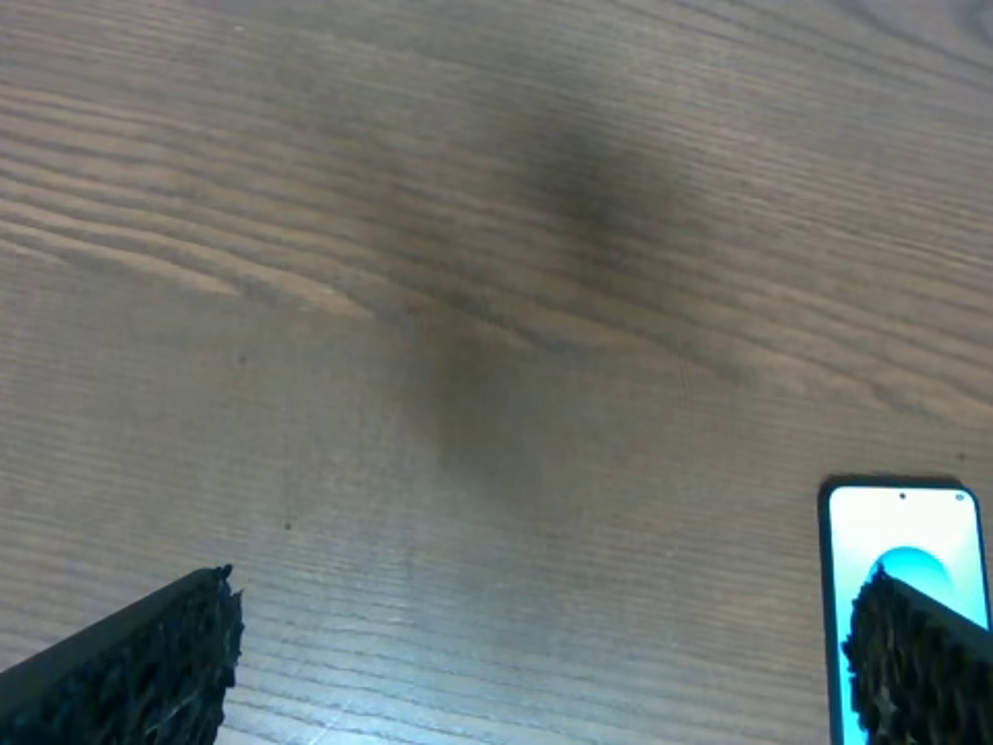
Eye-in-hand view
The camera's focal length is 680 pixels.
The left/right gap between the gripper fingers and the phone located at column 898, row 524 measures 6.2 in right.
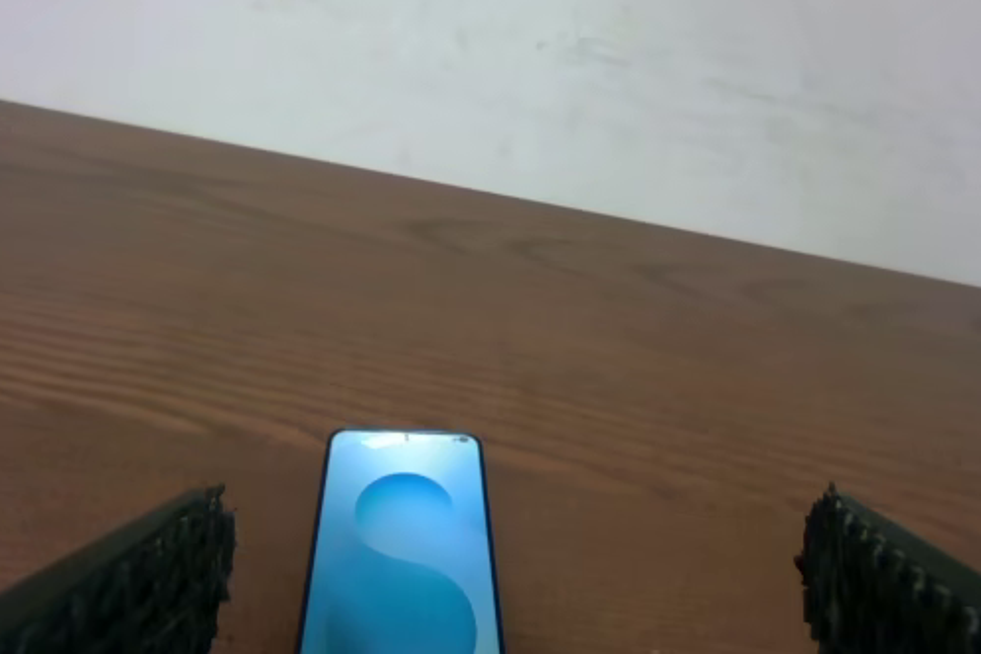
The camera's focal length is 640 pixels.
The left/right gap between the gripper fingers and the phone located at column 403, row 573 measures 1.9 in left.
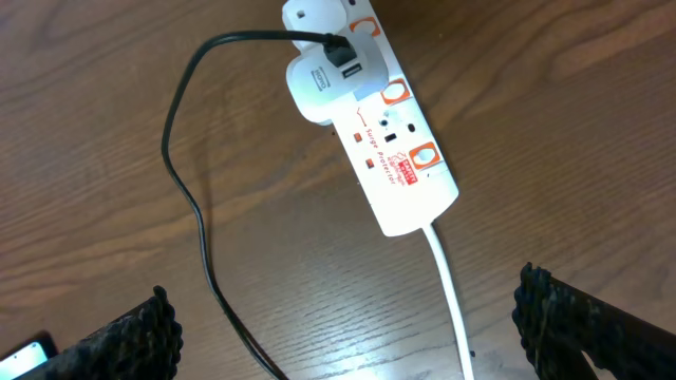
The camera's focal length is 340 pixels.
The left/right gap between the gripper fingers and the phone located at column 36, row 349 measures 11.8 in left.
